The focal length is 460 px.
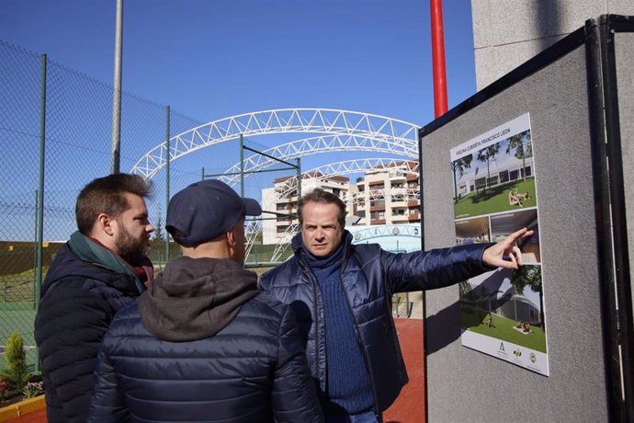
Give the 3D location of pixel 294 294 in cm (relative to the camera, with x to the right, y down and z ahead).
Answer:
(-12, 44, 241)

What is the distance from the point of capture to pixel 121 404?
1476 mm

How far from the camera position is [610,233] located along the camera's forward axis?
1379mm

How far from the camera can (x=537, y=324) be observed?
1.73 metres

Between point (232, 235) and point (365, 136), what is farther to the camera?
point (365, 136)

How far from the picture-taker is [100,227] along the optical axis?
2123mm

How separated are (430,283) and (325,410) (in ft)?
2.70

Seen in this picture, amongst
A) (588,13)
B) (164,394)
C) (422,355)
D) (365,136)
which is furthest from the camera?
(365,136)

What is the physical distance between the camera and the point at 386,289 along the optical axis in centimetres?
247

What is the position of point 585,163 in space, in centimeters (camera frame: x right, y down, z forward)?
(86, -16, 148)

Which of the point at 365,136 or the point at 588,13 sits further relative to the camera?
the point at 365,136

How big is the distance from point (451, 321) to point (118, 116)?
5.17 meters

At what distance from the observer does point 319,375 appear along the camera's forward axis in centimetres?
224

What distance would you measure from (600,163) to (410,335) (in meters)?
7.74

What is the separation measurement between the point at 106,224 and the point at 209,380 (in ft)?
3.74

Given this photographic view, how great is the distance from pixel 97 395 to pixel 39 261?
16.9 ft

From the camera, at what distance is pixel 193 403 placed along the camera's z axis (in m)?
1.32

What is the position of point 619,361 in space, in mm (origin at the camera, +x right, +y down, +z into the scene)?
(896, 444, 1359)

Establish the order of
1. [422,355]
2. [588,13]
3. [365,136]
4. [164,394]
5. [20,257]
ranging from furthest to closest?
1. [365,136]
2. [20,257]
3. [422,355]
4. [588,13]
5. [164,394]

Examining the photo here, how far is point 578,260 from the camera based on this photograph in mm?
1507

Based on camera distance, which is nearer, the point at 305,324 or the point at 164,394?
the point at 164,394

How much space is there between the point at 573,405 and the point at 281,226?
59.1m

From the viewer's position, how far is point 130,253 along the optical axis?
7.27ft
